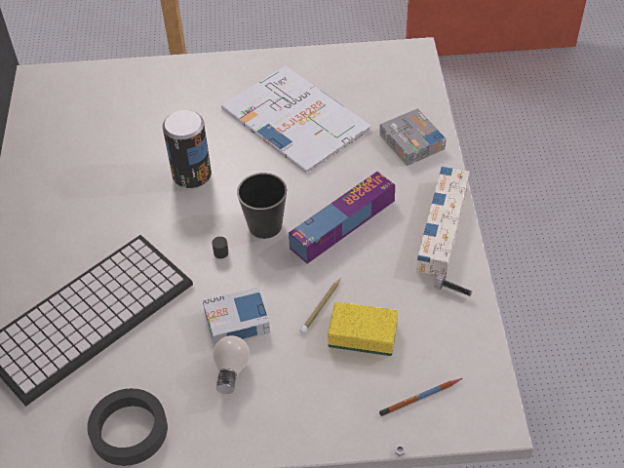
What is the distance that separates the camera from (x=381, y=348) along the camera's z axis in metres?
1.38

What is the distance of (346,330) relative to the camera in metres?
1.39

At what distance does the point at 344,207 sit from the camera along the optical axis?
1.52 meters

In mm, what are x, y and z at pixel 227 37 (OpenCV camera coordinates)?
(-247, -575, 2845)

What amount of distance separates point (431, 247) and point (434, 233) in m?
0.03

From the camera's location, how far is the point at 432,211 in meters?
1.52

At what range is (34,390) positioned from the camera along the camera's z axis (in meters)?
1.36

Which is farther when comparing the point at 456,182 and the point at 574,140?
the point at 574,140

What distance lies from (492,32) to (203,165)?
139.3 centimetres

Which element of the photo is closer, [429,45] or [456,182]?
[456,182]

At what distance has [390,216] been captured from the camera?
5.127 ft

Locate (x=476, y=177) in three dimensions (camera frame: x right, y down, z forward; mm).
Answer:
(416, -142, 2460)

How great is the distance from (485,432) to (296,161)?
1.867ft

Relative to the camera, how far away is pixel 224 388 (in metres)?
1.33

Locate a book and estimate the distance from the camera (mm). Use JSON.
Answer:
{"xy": [296, 118], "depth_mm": 1702}

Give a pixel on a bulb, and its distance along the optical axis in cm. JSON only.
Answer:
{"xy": [229, 362], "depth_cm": 134.4}

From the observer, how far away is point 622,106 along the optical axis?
2.61m

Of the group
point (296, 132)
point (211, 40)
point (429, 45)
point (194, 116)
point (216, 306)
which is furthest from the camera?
point (211, 40)

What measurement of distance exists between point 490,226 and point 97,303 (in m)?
1.19
